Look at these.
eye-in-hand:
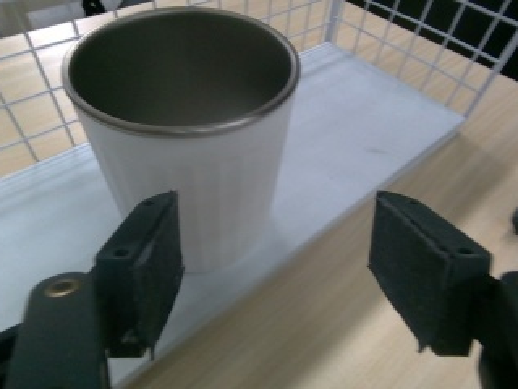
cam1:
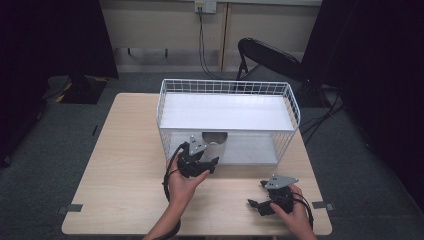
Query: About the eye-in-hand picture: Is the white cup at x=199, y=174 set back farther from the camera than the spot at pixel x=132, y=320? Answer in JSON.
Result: {"estimate": true}
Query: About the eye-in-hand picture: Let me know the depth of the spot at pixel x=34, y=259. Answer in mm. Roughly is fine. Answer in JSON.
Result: {"estimate_mm": 182}
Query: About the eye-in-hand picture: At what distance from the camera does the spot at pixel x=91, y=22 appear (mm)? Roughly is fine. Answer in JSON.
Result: {"estimate_mm": 379}
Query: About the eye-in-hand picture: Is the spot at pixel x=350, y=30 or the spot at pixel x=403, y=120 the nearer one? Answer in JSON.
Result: {"estimate": "spot at pixel x=403, y=120"}
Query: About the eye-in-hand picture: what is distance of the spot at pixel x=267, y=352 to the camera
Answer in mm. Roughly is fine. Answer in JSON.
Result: {"estimate_mm": 177}
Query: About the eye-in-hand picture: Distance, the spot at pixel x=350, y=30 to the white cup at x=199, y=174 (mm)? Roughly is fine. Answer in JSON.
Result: {"estimate_mm": 371}
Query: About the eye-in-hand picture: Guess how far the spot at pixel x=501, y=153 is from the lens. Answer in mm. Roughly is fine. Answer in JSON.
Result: {"estimate_mm": 292}
